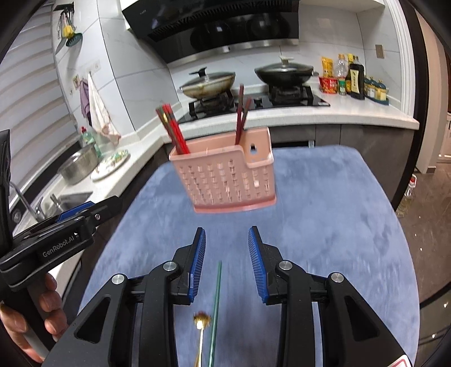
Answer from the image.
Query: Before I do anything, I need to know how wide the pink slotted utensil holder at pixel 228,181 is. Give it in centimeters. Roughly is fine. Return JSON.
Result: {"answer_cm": 18}
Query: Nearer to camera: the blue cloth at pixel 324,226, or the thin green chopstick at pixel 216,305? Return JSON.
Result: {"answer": "thin green chopstick"}
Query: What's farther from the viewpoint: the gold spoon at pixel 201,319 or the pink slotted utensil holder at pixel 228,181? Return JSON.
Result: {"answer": "pink slotted utensil holder"}
